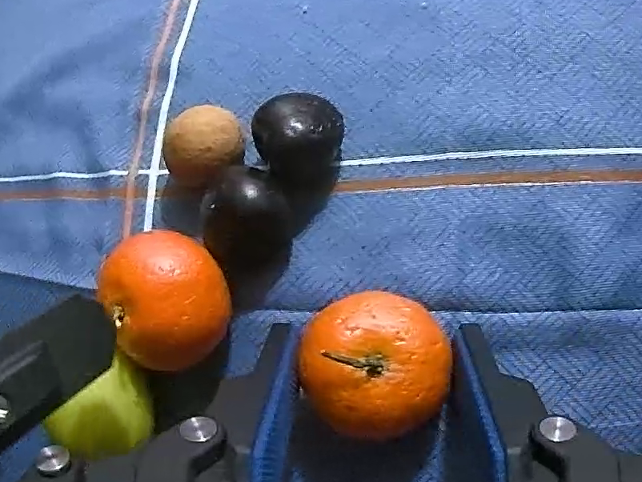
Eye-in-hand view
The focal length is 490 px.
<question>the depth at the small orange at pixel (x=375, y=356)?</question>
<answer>10.5 cm</answer>
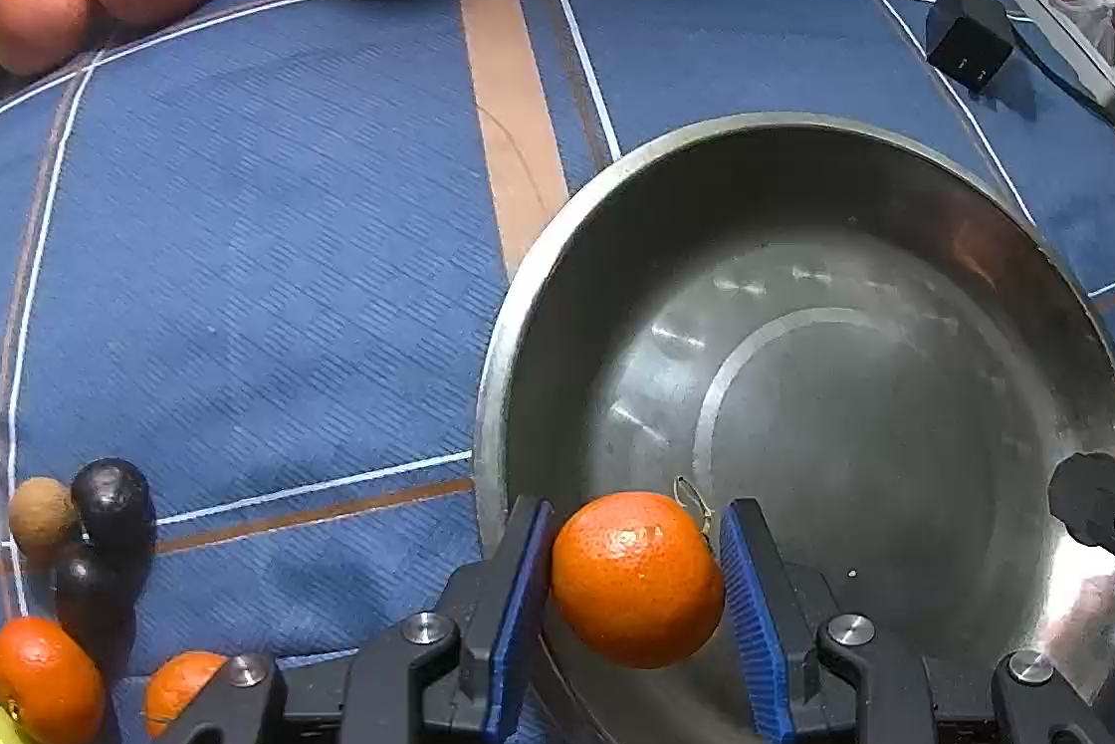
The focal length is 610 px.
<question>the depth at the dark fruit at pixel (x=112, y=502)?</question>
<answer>11.8 cm</answer>
